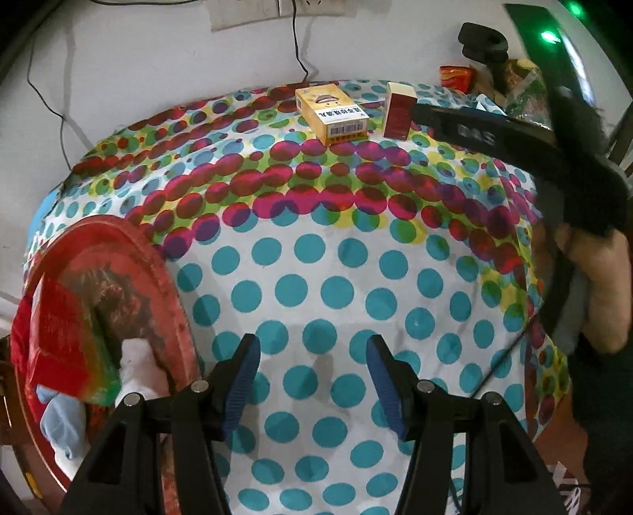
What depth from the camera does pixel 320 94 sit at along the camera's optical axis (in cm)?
21.8

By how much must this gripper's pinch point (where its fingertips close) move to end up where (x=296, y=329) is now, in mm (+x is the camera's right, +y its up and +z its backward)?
(-11, -5, -38)

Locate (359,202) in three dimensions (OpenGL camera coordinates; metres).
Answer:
(0.041, 0.062, -0.203)

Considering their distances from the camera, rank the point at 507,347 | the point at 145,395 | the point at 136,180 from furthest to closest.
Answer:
the point at 136,180
the point at 507,347
the point at 145,395

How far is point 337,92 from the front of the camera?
222mm

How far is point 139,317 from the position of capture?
0.169m

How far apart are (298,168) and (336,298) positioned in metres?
0.129

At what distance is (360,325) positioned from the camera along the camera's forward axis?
169mm

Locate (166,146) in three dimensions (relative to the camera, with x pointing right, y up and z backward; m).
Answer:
(-0.187, 0.163, -0.239)

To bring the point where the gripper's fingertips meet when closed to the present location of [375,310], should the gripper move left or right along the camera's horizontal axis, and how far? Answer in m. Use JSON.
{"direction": "right", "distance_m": 0.046}

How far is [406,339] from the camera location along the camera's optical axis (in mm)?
164

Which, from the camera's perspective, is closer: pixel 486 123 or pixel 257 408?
pixel 486 123

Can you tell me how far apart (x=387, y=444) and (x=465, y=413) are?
0.348ft

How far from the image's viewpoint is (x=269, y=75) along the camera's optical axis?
252 mm

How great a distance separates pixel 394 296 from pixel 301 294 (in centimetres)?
6.9

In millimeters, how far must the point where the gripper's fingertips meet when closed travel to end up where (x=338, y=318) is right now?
44

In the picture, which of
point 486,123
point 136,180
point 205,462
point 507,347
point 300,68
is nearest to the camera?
point 205,462

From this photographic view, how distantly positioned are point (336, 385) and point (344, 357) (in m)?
0.021

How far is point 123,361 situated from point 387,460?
0.687 ft

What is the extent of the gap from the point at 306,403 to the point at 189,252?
15.3 centimetres

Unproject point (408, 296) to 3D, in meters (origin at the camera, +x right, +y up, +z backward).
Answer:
(0.073, -0.017, -0.175)

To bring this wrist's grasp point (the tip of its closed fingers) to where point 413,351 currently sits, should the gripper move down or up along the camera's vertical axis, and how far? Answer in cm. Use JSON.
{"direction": "down", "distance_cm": 2.3}

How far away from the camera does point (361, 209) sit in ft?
0.657

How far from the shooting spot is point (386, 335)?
0.544 feet

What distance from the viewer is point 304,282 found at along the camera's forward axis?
18.0 centimetres

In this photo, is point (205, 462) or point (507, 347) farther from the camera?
point (507, 347)

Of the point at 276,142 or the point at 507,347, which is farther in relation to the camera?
the point at 276,142
